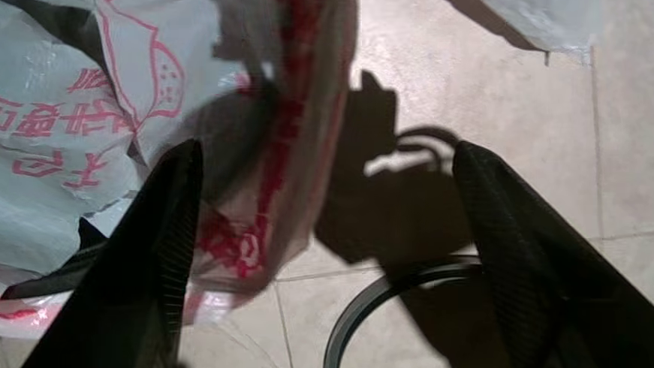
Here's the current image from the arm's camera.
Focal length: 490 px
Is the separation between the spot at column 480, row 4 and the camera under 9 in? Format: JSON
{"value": false}

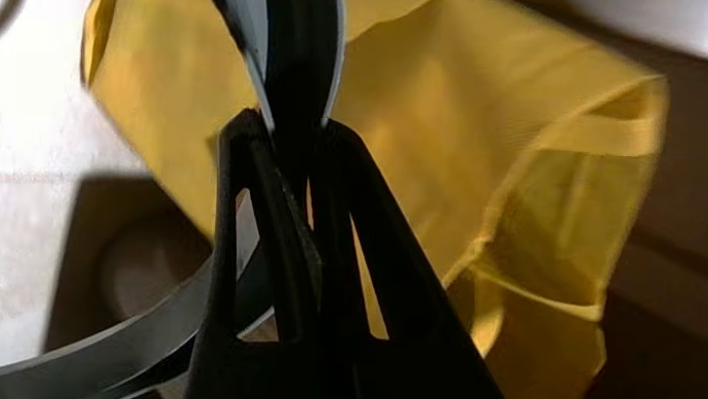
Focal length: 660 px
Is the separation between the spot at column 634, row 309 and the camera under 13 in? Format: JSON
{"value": false}

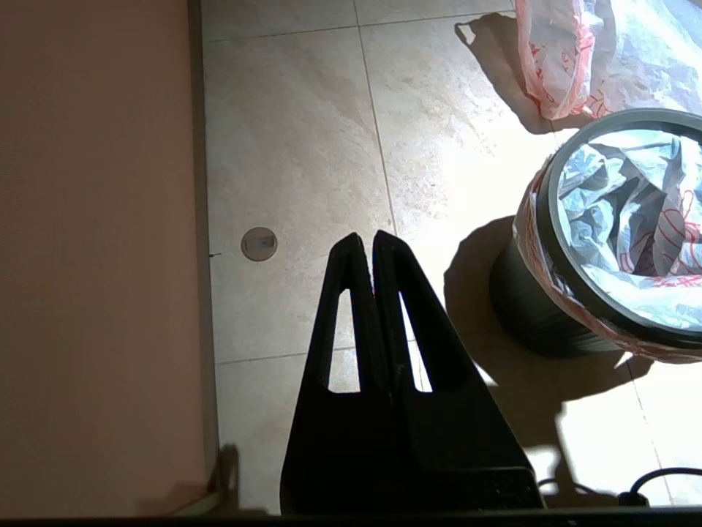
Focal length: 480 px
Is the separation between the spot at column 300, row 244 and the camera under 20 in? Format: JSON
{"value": false}

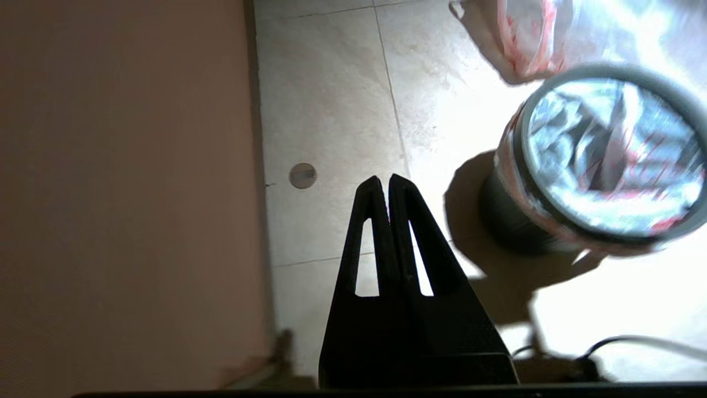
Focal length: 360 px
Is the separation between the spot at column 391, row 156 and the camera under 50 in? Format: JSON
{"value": true}

